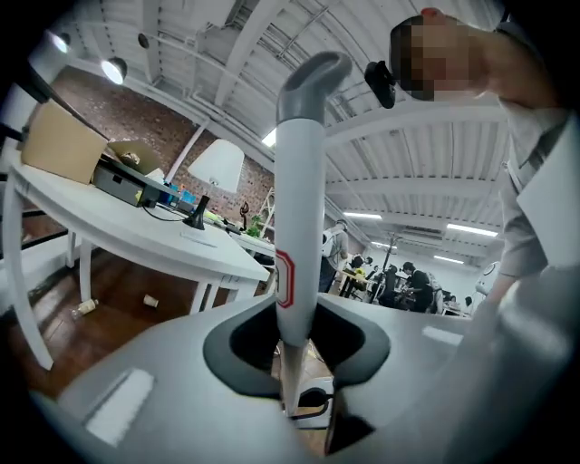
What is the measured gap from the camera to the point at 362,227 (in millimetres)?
5240

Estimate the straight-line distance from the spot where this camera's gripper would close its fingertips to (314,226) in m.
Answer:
0.07

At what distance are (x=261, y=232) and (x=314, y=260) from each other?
4.984ft

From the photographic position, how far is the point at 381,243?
5.03m

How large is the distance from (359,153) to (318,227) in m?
3.11

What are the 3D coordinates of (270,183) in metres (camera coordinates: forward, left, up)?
(3.559, 0.568, 1.202)

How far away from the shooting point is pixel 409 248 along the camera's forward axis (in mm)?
4498

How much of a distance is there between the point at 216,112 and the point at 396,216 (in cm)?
555.8

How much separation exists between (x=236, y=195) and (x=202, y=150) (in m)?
1.27

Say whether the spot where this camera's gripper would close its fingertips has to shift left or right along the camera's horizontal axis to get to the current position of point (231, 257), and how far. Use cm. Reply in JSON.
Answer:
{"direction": "left", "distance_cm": 16.7}

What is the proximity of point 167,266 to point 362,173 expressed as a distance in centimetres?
364.9

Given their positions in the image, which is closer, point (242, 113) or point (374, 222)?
point (242, 113)

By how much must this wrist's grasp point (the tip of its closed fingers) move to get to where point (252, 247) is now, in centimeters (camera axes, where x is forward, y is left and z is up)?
(95.9, 32.3, -10.6)

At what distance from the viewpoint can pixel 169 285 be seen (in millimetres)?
1005

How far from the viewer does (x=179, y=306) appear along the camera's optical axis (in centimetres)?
87.0

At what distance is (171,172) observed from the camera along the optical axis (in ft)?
6.83

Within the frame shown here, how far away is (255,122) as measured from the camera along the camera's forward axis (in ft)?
8.62

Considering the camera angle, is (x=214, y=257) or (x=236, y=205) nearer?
(x=214, y=257)

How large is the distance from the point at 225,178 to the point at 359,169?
127.89 inches

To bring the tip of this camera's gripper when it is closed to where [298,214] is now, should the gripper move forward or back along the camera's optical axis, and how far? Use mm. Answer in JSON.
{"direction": "back", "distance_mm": 44}

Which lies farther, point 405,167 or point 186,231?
point 405,167

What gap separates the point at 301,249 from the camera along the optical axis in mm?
67

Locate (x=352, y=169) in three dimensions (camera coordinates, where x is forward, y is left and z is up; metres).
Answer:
(2.967, -1.464, 1.415)

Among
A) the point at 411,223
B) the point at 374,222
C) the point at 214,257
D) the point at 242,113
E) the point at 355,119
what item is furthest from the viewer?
the point at 374,222

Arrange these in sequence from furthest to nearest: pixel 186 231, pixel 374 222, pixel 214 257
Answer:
1. pixel 374 222
2. pixel 186 231
3. pixel 214 257

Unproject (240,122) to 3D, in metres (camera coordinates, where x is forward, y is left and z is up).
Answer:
(2.734, 1.240, 2.566)

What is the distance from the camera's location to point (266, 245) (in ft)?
4.24
